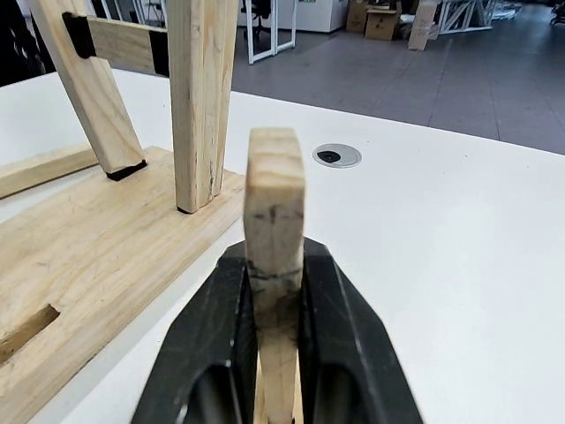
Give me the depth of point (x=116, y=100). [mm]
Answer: 225 mm.
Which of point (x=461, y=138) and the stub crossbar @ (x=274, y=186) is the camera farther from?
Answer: Point (x=461, y=138).
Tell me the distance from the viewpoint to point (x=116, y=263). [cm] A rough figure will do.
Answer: 17 cm.
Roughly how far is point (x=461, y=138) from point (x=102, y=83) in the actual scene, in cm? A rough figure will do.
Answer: 39 cm.
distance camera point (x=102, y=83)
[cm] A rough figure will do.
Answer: 21 cm.
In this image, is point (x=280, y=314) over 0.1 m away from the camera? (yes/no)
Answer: No.
